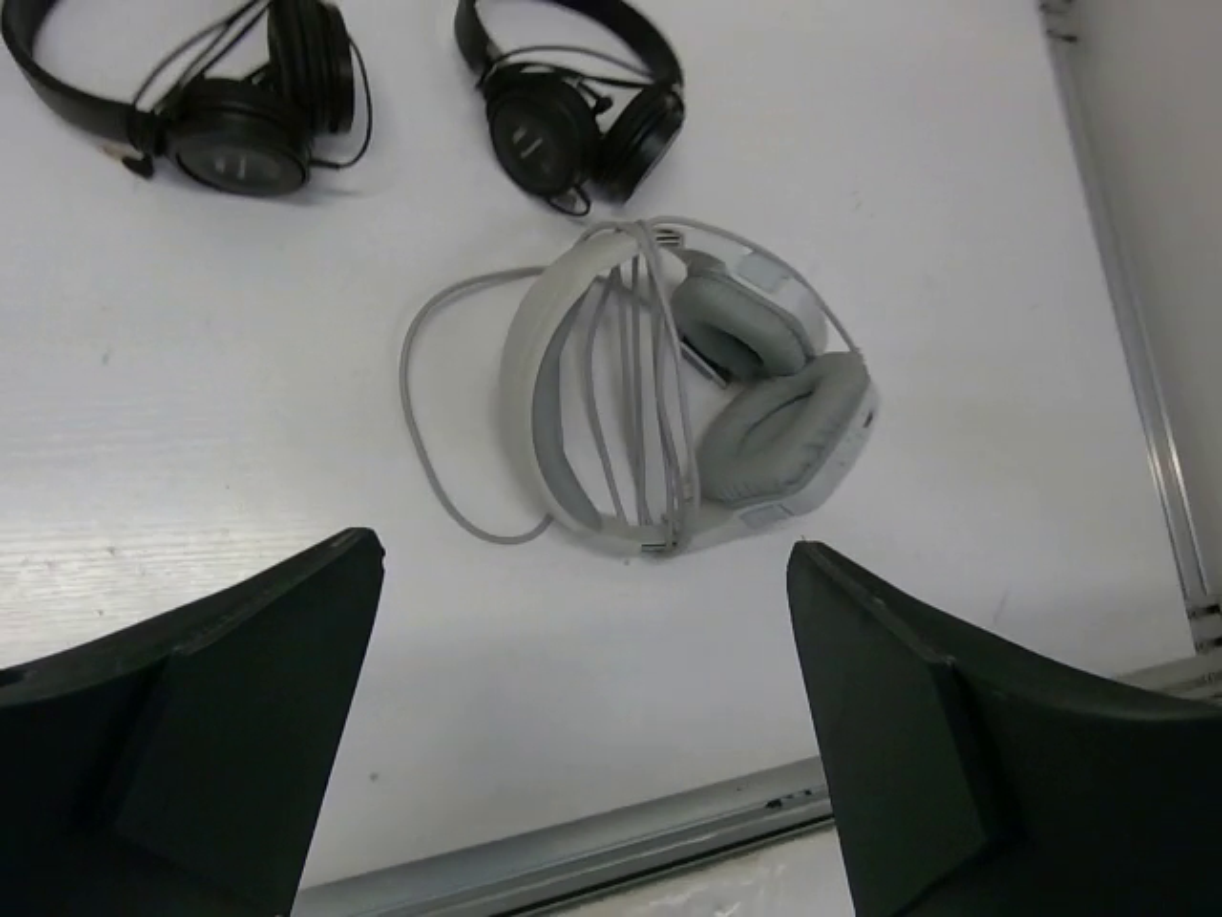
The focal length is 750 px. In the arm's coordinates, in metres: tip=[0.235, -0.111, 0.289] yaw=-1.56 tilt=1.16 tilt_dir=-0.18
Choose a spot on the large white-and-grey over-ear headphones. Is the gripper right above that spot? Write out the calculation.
Large white-and-grey over-ear headphones: pixel (791, 434)
Spot straight below the gripper: (391, 607)
Offset right in the picture ≈ 0.198 m
Offset up in the picture ≈ 0.097 m
Picture right, in the arm's axes = (cos(yaw), sin(yaw)) = (cos(-1.56), sin(-1.56)) = (0.011, -1.000)
Picture up, in the arm's axes = (-sin(yaw), cos(yaw)) = (1.000, 0.011)
Move = offset right * picture right + offset up * picture up = 0.198 * (0.011, -1.000) + 0.097 * (1.000, 0.011) = (0.099, -0.197) m
New position = tip + move = (0.235, -0.111) + (0.099, -0.197) = (0.334, -0.308) m
Length of the move = sqrt(0.099^2 + (-0.197)^2) = 0.220 m
Lined up (within 0.02 m)? 0.220 >= 0.02, so no
